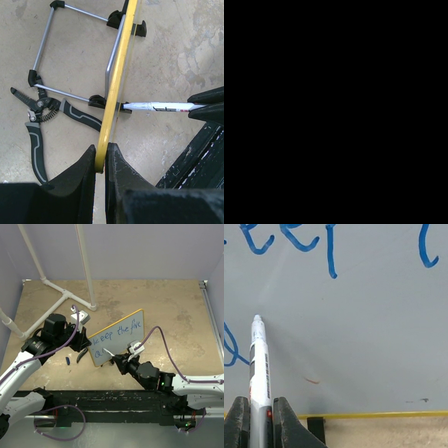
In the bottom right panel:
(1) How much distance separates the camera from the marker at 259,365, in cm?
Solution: About 16.0 cm
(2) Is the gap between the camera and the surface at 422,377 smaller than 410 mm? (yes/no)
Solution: Yes
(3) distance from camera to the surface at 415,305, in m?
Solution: About 0.201 m
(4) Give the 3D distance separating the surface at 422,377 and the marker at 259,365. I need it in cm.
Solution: About 12.1 cm
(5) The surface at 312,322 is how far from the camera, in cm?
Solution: About 20.8 cm
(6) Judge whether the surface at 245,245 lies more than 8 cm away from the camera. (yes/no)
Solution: Yes
